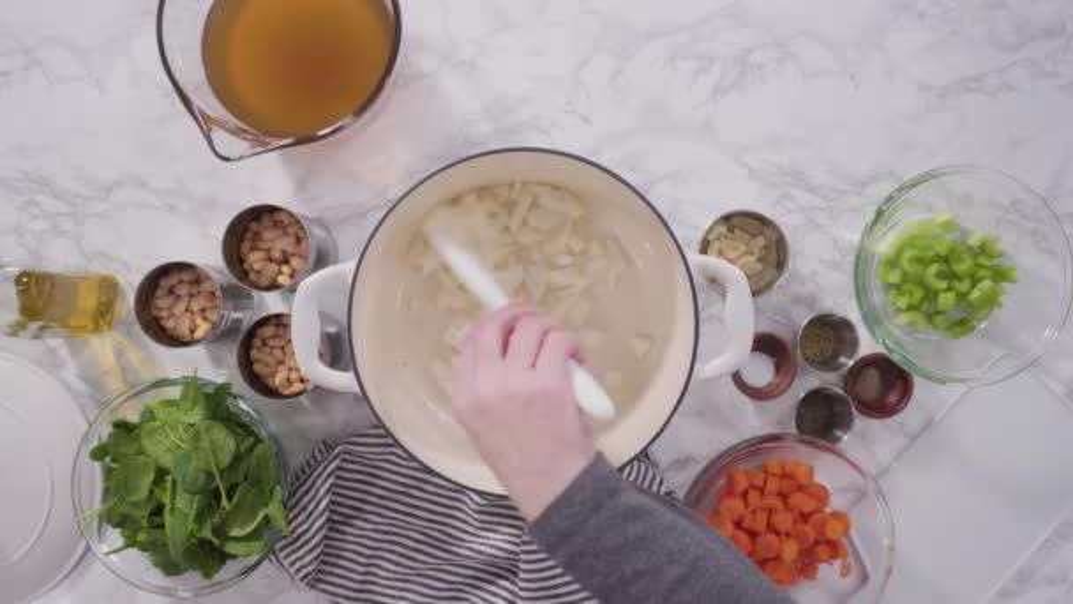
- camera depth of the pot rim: 78 centimeters
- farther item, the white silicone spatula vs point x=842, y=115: point x=842, y=115
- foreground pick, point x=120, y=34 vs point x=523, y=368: point x=523, y=368
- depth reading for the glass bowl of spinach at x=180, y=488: 81 centimeters
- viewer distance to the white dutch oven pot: 89 centimeters
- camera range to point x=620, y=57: 95 centimeters
